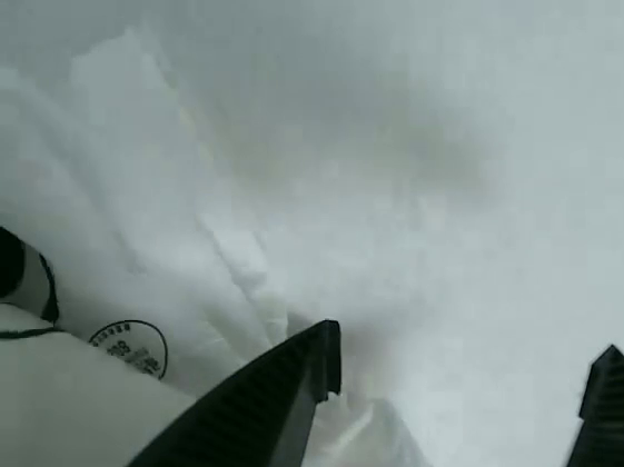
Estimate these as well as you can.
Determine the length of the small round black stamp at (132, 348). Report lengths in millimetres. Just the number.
24
